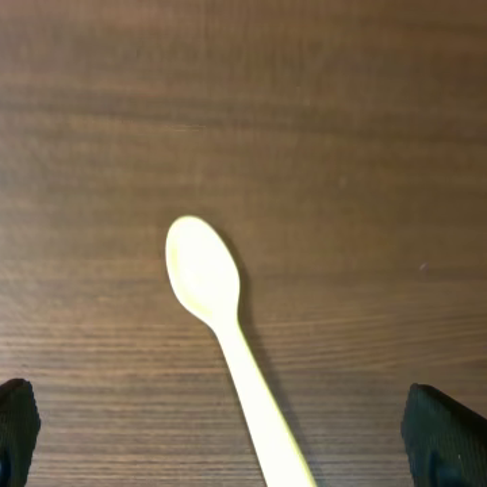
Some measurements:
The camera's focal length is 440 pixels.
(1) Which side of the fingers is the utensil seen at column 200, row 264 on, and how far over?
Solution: Left 1.0 cm.
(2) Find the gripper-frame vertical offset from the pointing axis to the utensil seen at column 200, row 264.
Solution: Down 3.0 cm.
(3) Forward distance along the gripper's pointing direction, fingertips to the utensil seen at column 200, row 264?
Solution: Approx. 12.2 cm.
